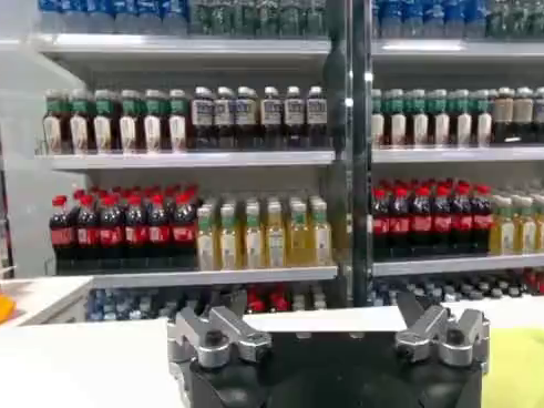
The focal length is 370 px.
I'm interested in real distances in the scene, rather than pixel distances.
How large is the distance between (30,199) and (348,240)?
1.201 meters

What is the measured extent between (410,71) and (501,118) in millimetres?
362

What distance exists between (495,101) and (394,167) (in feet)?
1.331

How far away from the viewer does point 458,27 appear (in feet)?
3.847

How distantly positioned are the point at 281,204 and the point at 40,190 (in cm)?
92.6

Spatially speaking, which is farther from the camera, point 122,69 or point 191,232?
point 122,69

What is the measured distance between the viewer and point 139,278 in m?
1.103

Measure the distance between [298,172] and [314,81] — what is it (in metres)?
0.347

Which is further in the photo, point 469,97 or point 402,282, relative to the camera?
point 402,282

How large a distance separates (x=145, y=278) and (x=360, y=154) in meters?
0.722

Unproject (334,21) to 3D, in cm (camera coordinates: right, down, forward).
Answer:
(18.7, -54.6, 108.8)

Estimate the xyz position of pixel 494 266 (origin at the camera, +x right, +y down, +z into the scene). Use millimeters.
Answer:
(722, 203, 1124)

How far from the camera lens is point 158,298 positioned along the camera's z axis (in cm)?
129.4

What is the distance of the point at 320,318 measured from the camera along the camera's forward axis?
59.3 centimetres

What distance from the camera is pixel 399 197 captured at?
1148 mm

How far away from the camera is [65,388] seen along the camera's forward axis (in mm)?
435

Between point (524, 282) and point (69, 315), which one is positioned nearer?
point (69, 315)

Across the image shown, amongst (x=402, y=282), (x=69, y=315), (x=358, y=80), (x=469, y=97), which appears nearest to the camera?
(x=69, y=315)

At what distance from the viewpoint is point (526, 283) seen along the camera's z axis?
4.089 feet

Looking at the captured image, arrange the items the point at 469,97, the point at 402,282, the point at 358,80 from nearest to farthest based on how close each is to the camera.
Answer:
1. the point at 358,80
2. the point at 469,97
3. the point at 402,282

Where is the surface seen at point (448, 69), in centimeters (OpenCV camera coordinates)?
(64.9, -49.6, 129.9)

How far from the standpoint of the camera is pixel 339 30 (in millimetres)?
1034

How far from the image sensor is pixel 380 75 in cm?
134.4
